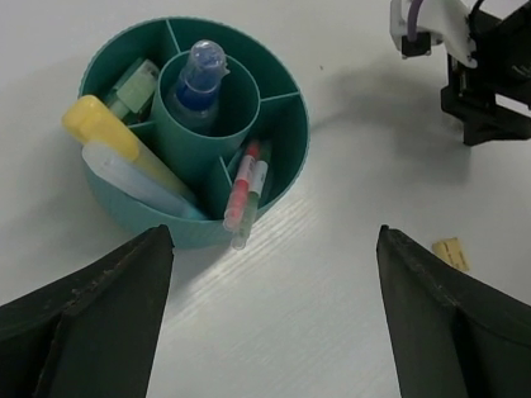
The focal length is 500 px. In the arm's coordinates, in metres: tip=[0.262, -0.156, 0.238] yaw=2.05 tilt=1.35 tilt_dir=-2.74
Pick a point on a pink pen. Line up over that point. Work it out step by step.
Pink pen: pixel (235, 208)
Spot straight below the gripper: (175, 346)
Error right in the image ≈ 0.011 m
Error up in the image ≈ 0.056 m
Image right, in the arm's axes = (cos(yaw), sin(yaw)) = (cos(2.05), sin(2.05)) = (-0.461, 0.887)
Image up, in the arm's axes = (-sin(yaw), cos(yaw)) = (-0.887, -0.461)
Move = error right × image right + error up × image up = 0.011 × (-0.461, 0.887) + 0.056 × (-0.887, -0.461) = (-0.055, -0.016) m
Target = tip + move = (0.262, -0.156) + (-0.055, -0.016) = (0.207, -0.172) m
Distance to move = √((-0.055)² + (-0.016)²) = 0.057 m
Lined up before moving (within 0.02 m)? 0.057 ≥ 0.02, so no
